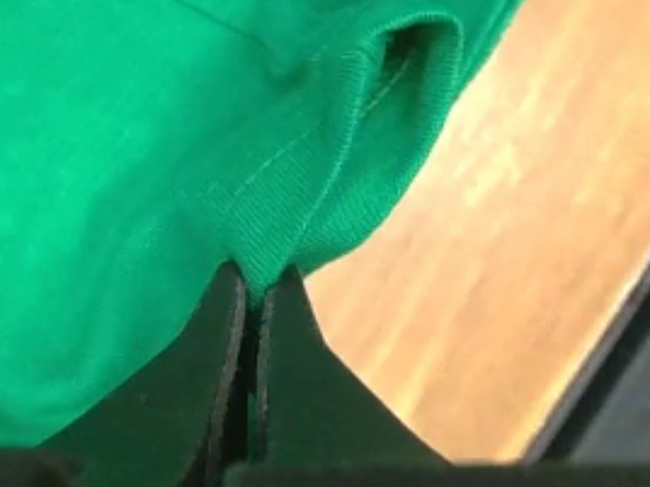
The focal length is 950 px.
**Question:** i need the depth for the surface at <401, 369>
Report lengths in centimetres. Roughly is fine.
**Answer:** ~20 cm

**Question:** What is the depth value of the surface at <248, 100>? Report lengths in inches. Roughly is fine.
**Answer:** ~7 in

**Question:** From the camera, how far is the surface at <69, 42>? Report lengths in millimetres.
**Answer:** ~177 mm

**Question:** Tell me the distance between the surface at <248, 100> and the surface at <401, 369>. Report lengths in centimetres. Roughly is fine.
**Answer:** ~6 cm

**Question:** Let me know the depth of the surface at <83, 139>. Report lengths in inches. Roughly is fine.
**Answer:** ~7 in

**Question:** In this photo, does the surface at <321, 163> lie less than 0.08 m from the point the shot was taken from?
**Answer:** no

